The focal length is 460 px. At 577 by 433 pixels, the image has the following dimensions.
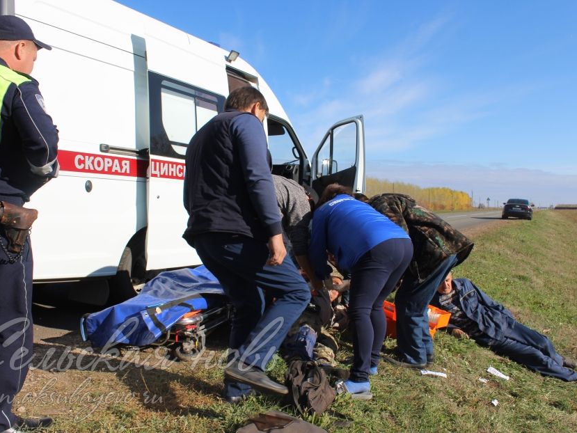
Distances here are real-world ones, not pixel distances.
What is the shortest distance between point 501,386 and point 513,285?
15.9ft

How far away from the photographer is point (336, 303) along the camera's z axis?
436 centimetres

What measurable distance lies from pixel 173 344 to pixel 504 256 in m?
9.90

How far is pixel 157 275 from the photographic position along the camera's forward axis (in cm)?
428

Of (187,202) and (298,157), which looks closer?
(187,202)

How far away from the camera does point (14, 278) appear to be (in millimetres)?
2077

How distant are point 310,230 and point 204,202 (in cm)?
112

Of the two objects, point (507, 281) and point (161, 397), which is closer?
point (161, 397)

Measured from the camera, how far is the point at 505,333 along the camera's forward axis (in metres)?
4.55

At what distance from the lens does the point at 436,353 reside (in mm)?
4150

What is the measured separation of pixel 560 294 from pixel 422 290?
21.0 feet

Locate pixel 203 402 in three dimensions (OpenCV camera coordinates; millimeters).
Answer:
(-493, 1079, 2695)

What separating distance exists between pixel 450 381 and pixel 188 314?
6.84 ft

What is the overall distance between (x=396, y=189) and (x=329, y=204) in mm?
57253

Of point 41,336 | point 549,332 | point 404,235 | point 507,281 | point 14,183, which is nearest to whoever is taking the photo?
point 14,183

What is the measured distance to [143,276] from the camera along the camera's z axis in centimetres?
459

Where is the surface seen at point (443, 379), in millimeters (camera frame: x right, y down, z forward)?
(1203, 1265, 3620)

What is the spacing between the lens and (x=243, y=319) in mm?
2775

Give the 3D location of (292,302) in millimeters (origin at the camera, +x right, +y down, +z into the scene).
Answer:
(23, 483, 2611)

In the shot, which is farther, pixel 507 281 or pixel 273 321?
pixel 507 281

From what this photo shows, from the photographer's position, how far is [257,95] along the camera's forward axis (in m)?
2.77

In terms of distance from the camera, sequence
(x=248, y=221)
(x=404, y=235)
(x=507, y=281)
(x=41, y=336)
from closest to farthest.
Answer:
(x=248, y=221) < (x=404, y=235) < (x=41, y=336) < (x=507, y=281)

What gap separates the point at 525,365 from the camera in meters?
4.37
